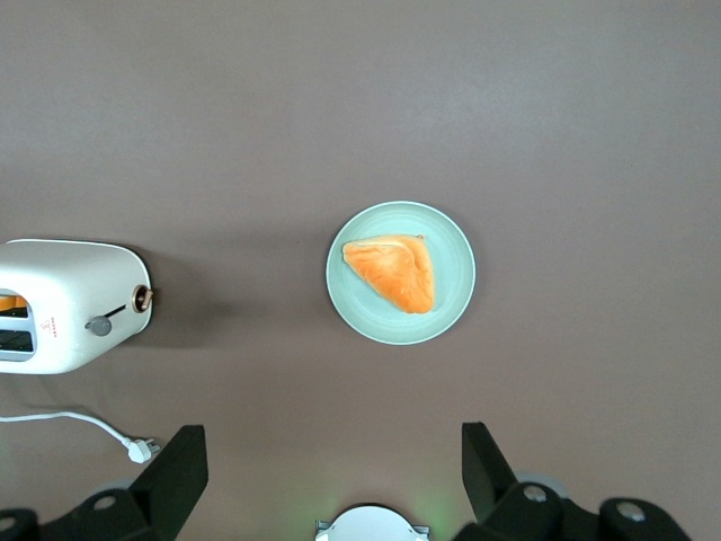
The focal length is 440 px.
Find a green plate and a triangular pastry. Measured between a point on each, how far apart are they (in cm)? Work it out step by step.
Green plate: pixel (358, 304), depth: about 61.2 cm
Triangular pastry: pixel (394, 264), depth: about 56.2 cm
Gap in the image plane: about 7.3 cm
Depth gap = 61.2 - 56.2 = 5.0 cm
Straight-line distance = sqrt(gap in the image plane^2 + depth gap^2) = sqrt(7.3^2 + 5.0^2) = 8.8 cm
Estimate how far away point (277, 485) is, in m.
0.708
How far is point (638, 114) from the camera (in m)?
0.541
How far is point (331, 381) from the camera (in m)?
0.656
